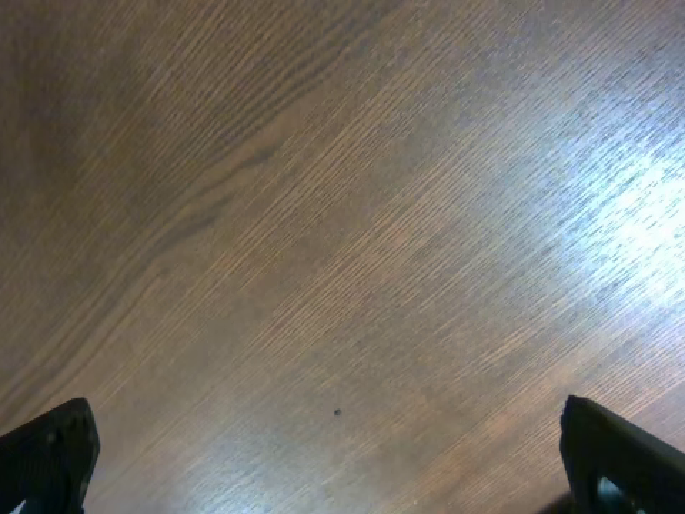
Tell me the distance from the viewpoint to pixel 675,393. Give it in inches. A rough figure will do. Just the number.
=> 12
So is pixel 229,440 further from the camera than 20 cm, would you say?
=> yep
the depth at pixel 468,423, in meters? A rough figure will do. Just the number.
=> 0.31
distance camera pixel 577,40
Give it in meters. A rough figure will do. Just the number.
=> 0.23
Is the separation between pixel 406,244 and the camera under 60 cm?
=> yep
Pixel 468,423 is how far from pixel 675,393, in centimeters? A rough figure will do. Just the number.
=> 13
